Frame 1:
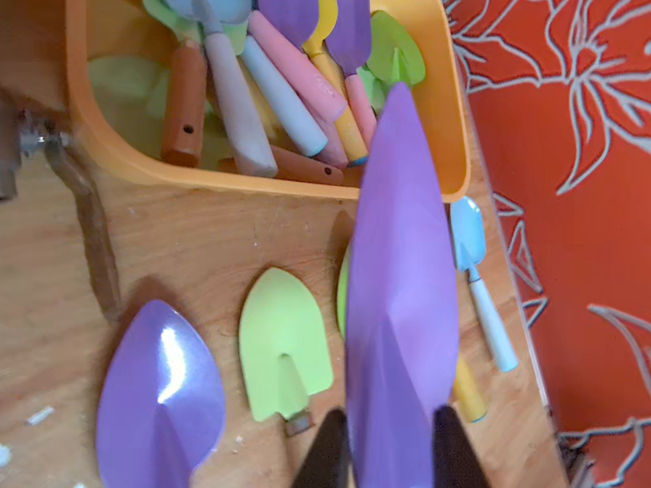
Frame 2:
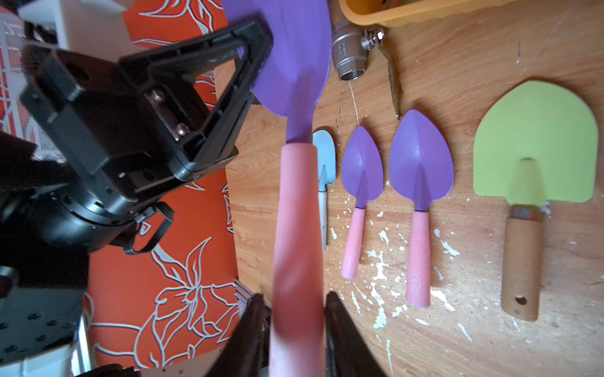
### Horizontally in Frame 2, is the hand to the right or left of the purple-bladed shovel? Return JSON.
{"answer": "left"}

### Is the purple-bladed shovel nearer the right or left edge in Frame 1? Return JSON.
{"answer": "left"}

